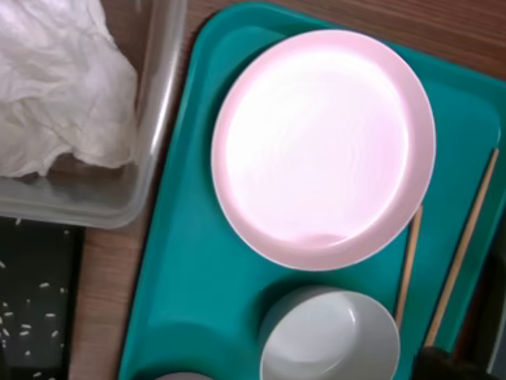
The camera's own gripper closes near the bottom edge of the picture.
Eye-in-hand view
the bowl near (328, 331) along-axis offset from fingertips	21.9 cm
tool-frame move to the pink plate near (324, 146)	right by 9.1 cm, down by 3.0 cm, forward by 26.1 cm
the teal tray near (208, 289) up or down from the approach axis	down
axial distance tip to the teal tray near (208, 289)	22.2 cm
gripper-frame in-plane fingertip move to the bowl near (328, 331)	right by 10.3 cm, down by 18.5 cm
